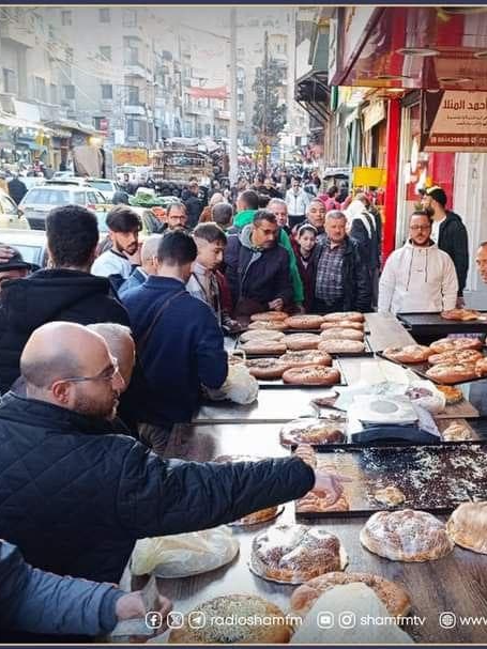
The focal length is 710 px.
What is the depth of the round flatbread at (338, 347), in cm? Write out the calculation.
Edges: (317, 347), (366, 347)
Physical size ≈ 35.9 cm
Size in the image = 366 - 317 = 49 px
Depth = focal length × physical size / size in the image = 710 × 35.9 / 49 = 520.2 cm
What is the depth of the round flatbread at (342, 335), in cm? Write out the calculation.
Edges: (320, 333), (364, 335)
Physical size ≈ 34.8 cm
Size in the image = √((364 - 320)² + (335 - 333)²) = 44 px
Depth = focal length × physical size / size in the image = 710 × 34.8 / 44 = 561.5 cm
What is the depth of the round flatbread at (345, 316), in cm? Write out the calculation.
Edges: (322, 316), (364, 317)
Physical size ≈ 36.9 cm
Size in the image = √((364 - 322)² + (317 - 316)²) = 42 px
Depth = focal length × physical size / size in the image = 710 × 36.9 / 42 = 623.8 cm
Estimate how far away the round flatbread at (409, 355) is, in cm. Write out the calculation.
Edges: (383, 356), (431, 352)
Physical size ≈ 34.8 cm
Size in the image = √((431 - 383)² + (356 - 352)²) = 48 px
Depth = focal length × physical size / size in the image = 710 × 34.8 / 48 = 514.7 cm
